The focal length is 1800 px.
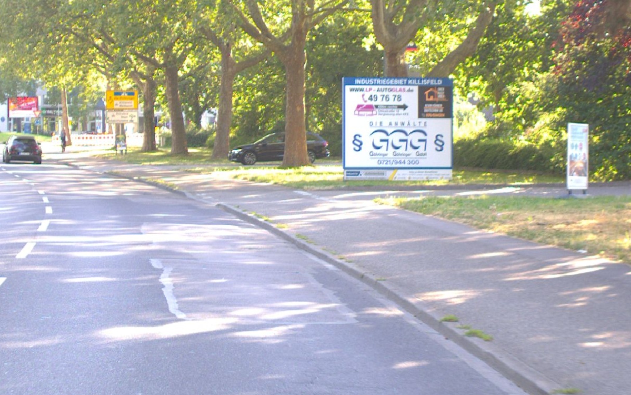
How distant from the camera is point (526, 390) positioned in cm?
1135

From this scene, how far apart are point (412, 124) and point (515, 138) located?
22.1 meters

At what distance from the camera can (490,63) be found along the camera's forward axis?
66110 mm

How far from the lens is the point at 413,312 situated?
16486 millimetres

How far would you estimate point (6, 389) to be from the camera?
34.7 feet

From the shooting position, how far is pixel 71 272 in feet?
63.9

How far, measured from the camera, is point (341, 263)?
75.4 feet

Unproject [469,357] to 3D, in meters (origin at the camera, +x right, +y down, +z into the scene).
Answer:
(1.10, 1.14, 12.97)

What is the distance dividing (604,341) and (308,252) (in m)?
11.6

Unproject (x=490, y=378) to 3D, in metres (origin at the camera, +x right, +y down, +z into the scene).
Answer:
(1.14, 1.17, 11.83)

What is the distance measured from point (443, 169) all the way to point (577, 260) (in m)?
28.8

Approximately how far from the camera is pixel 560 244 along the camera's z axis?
2408cm

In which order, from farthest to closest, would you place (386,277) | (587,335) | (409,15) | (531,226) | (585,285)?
(409,15)
(531,226)
(386,277)
(585,285)
(587,335)

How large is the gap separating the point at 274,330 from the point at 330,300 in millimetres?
2742

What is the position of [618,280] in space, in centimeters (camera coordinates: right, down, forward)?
(307, 84, 1849)

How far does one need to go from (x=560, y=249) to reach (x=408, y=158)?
26401 millimetres

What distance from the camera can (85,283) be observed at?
18299mm

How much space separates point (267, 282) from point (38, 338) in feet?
19.0

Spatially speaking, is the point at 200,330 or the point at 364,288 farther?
the point at 364,288

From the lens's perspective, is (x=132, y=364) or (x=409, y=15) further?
(x=409, y=15)

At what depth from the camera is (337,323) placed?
14.9 m

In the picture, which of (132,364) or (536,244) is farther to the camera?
(536,244)

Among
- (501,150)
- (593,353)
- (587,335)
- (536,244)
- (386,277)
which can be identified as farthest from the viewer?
(501,150)
